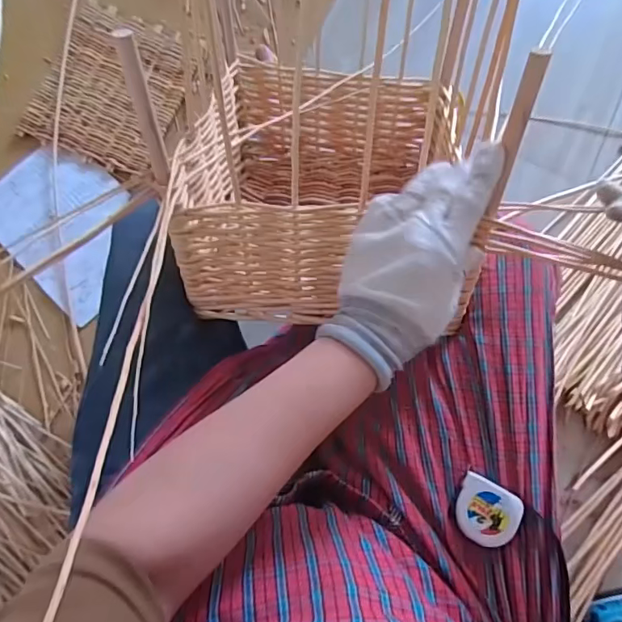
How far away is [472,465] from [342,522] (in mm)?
130

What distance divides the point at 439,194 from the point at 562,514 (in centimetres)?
66.9

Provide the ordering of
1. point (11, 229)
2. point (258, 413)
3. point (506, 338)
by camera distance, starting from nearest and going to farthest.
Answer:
point (258, 413), point (506, 338), point (11, 229)

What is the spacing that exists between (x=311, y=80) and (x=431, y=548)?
0.54 metres

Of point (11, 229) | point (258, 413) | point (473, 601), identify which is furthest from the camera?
point (11, 229)

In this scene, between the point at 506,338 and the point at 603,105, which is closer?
the point at 506,338

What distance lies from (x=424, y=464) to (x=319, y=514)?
107 mm

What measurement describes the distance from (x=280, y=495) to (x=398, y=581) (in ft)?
0.38

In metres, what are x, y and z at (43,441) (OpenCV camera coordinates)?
(-0.426, 0.207, 0.794)

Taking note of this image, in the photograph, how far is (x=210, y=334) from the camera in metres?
0.51

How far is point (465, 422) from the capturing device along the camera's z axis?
17.98 inches

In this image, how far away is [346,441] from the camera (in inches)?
19.68

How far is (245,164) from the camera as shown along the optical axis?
670mm

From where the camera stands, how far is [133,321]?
0.45 meters

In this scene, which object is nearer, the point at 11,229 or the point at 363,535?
the point at 363,535

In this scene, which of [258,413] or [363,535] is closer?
[258,413]

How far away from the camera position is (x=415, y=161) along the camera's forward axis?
2.190 ft

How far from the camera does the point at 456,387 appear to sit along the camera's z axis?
467 mm

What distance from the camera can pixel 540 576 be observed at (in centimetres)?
41.5

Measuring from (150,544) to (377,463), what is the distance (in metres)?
0.24

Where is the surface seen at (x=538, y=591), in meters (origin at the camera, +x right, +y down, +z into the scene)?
(0.190, 0.235, 0.412)

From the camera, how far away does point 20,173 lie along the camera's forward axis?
880mm

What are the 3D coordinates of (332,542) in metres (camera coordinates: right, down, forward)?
(0.017, 0.177, 0.380)
